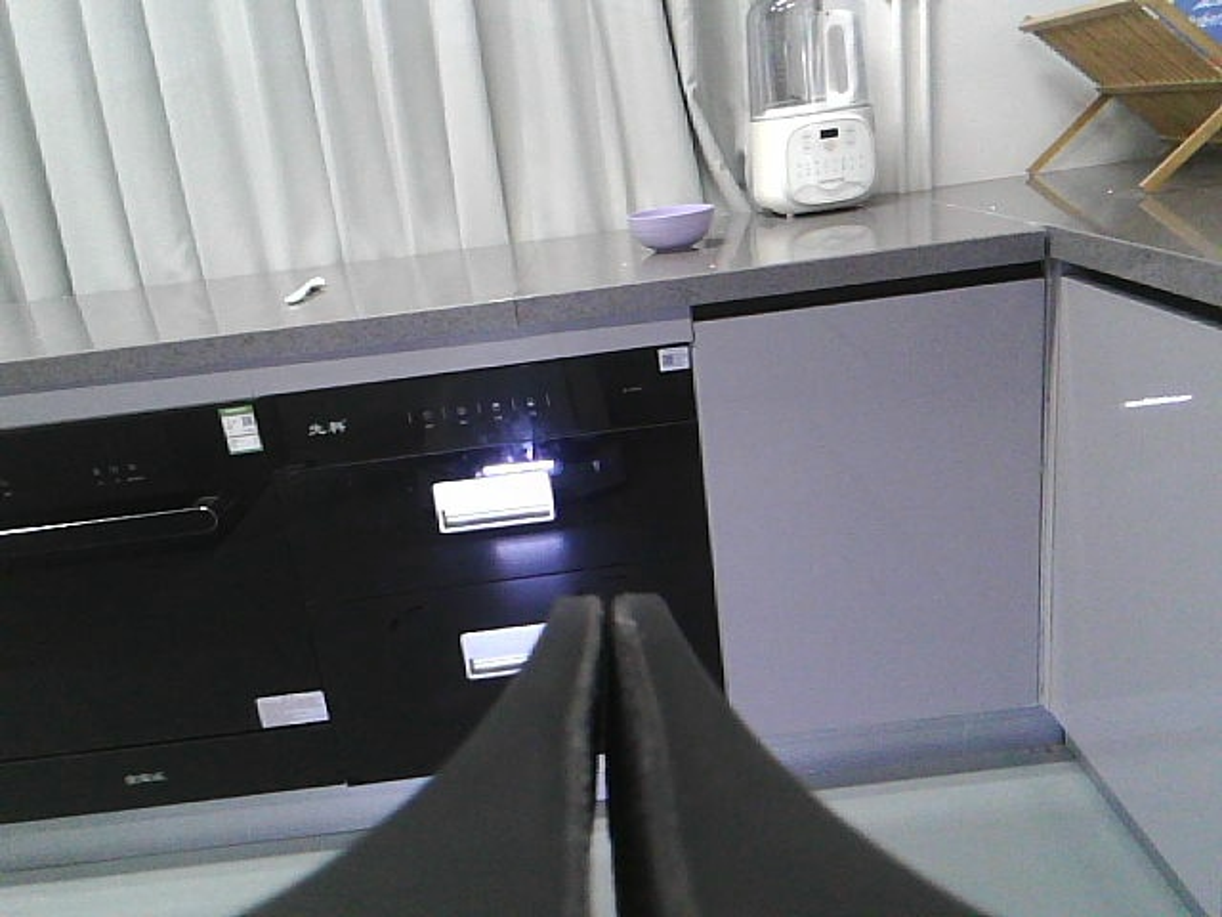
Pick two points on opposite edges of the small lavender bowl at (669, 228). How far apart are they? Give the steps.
Actual size: about 11.9 cm
Opposite edges: (632, 234), (711, 222)
Size in pixels = sqrt((711 - 632)^2 + (234 - 222)^2) = 80 px
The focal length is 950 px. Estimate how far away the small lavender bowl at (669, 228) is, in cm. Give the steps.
Depth = focal length * actual size / size in pixels = 950 * 11.9 / 80 = 141.3 cm
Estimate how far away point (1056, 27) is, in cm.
159.4
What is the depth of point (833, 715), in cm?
145.7
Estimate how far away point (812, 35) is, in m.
1.62
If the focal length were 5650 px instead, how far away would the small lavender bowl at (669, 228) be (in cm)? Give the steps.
Depth = focal length * actual size / size in pixels = 5650 * 11.9 / 80 = 840.4 cm
